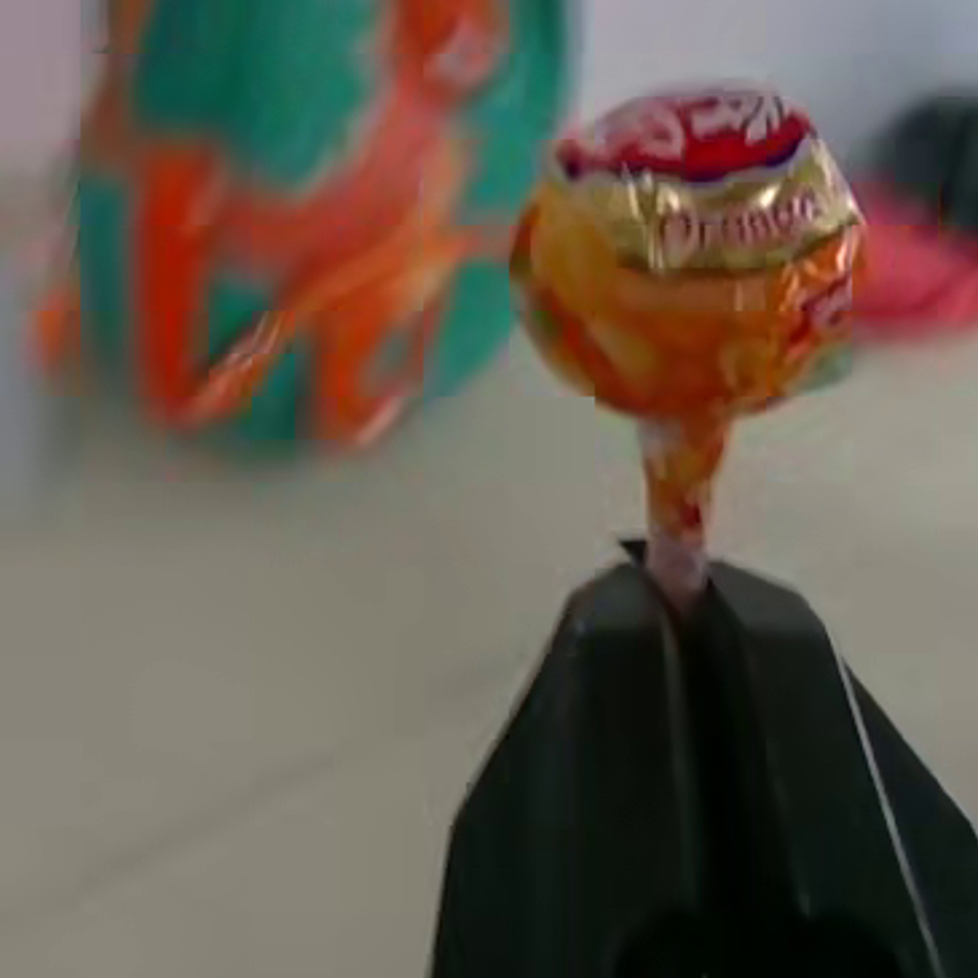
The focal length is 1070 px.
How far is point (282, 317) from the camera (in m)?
0.385
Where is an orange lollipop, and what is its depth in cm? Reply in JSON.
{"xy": [689, 245], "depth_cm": 8.4}
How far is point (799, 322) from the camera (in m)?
0.086
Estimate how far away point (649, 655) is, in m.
0.074
